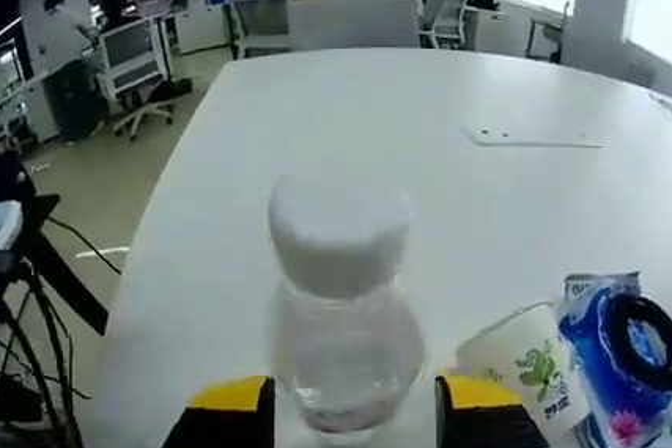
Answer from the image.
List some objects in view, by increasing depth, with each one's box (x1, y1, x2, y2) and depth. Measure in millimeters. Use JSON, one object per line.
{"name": "white paper cup", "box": [456, 302, 590, 440], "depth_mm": 162}
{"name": "computer monitor", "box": [104, 20, 153, 68], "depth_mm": 1715}
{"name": "office chair", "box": [113, 79, 192, 141], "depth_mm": 2636}

